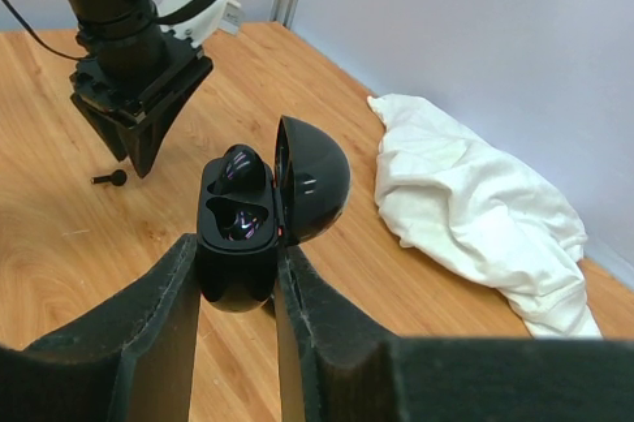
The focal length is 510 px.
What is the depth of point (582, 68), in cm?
56.4
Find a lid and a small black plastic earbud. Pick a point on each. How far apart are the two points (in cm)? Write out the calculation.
Lid: at (311, 164), depth ~ 12.5 cm
Small black plastic earbud: at (242, 172), depth ~ 13.7 cm
Difference in the image plane ~ 1.7 cm
Depth difference = 13.7 - 12.5 = 1.2 cm
Straight-line distance = sqrt(difference in the image plane**2 + depth difference**2) = sqrt(1.7**2 + 1.2**2) = 2.1 cm
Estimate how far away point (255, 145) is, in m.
0.589
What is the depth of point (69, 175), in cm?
47.8
